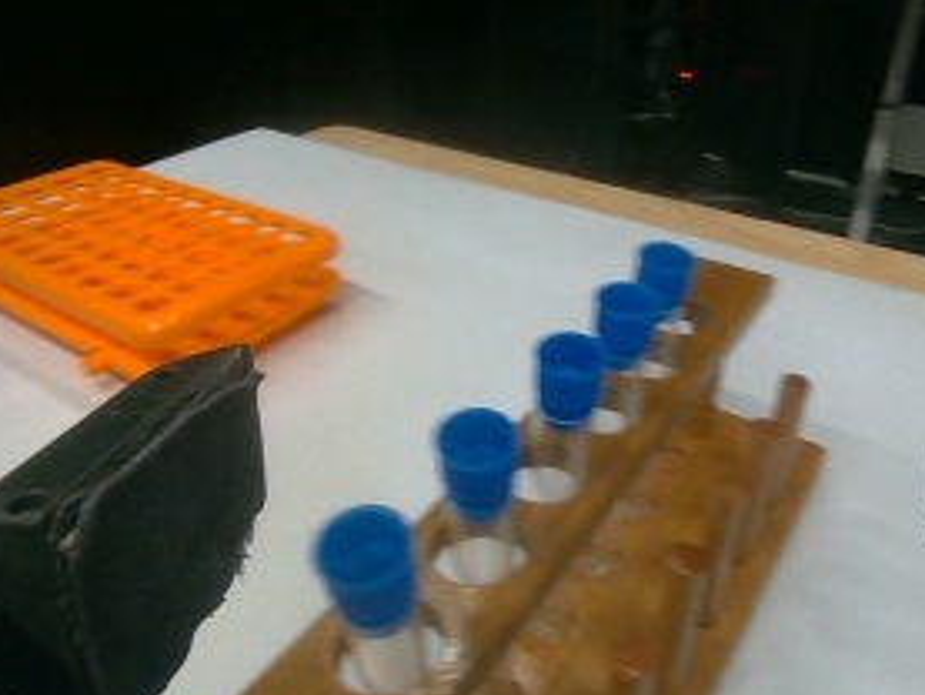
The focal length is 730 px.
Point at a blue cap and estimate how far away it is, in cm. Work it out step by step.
Location: (365, 559)
Edge pixels: (357, 506), (373, 632)
Apparent size = sqrt((373 - 357)**2 + (632 - 506)**2) = 127 px
Real size ~ 2.2 cm
Distance from the camera = focal length * real size / apparent size = 730 * 2.2 / 127 = 12.6 cm
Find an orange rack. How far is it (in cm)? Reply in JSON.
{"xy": [151, 268], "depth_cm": 37.1}
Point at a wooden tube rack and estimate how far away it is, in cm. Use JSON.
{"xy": [576, 659], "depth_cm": 22.0}
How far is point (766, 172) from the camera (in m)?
1.790
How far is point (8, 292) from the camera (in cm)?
40.4
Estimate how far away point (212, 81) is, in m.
1.276
